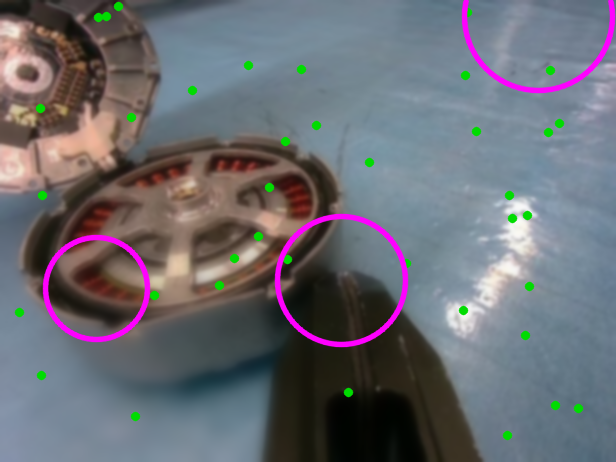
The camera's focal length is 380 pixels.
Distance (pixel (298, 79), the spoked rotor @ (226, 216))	201mm
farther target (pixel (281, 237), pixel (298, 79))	pixel (298, 79)
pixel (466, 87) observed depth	252mm
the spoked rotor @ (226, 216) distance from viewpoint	116mm
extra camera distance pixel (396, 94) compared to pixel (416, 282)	123mm
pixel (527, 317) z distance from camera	117mm
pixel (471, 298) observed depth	124mm
